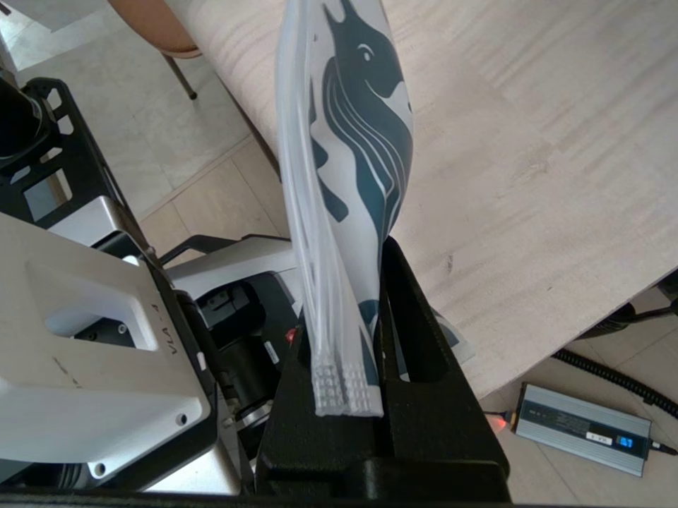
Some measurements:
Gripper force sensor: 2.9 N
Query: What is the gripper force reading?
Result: The gripper force sensor reads 2.9 N.
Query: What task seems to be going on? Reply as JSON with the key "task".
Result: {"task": "holding a plastic bag with a gripper beside a table"}
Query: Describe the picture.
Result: A black gripper holds a white plastic bag with a dark blue-grey whale-like design next to a pale table, with white and black robot parts on the left and a silver electrical box on the tiled floor.
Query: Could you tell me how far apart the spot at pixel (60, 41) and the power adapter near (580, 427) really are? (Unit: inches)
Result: Roughly 74.3 inches
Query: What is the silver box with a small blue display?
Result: Probably a power supply or charger
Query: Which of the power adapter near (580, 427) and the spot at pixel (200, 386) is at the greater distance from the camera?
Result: The power adapter near (580, 427)
